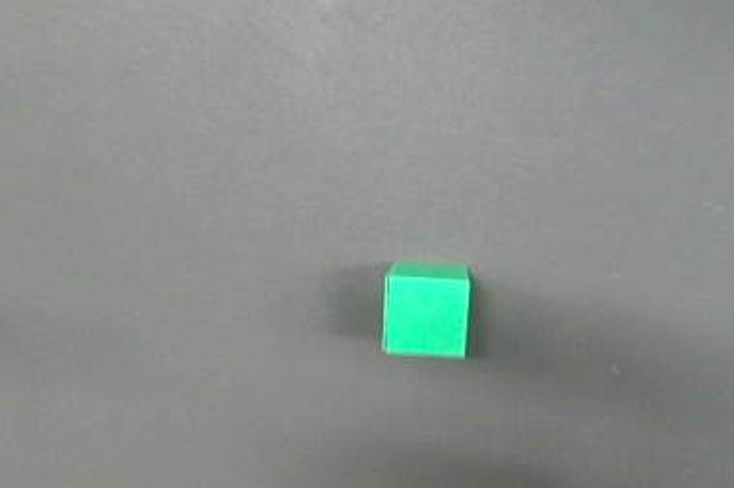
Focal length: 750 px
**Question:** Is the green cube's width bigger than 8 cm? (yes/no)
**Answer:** no

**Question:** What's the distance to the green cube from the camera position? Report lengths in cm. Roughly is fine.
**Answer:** about 33 cm

